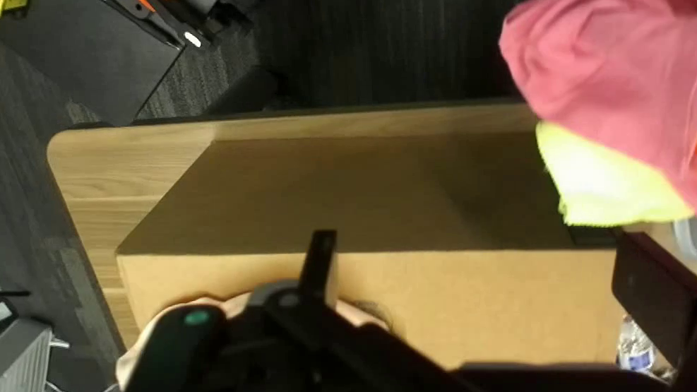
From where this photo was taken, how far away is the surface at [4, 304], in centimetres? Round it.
The distance between the lens and the surface at [4, 304] is 200 cm.
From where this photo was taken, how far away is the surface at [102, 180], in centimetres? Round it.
The distance between the lens and the surface at [102, 180] is 78 cm.
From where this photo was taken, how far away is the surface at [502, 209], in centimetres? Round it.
The distance between the lens and the surface at [502, 209] is 49 cm.
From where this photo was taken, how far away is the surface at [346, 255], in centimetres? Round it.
The distance between the lens and the surface at [346, 255] is 45 cm.
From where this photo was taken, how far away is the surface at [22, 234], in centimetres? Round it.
The distance between the lens and the surface at [22, 234] is 184 cm.
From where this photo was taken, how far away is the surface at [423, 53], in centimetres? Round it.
The distance between the lens and the surface at [423, 53] is 137 cm.
